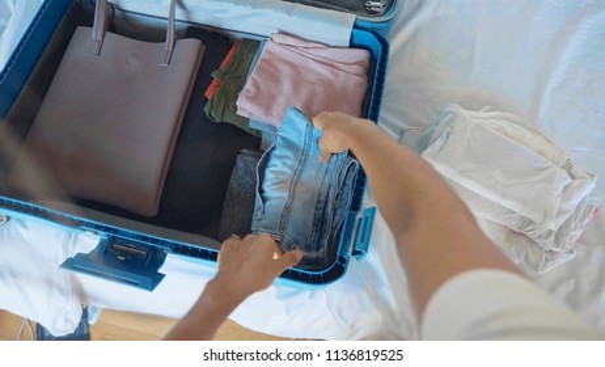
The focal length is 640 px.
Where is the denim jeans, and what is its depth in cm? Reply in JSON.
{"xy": [303, 193], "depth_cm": 124.0}
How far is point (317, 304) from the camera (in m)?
1.26
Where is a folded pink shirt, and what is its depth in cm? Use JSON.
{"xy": [304, 80], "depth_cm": 133.8}
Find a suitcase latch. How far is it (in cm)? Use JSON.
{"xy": [121, 262], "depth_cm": 120.5}
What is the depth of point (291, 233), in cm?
121.5
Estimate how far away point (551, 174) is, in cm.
120.7
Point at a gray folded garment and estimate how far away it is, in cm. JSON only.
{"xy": [240, 195], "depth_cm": 129.6}
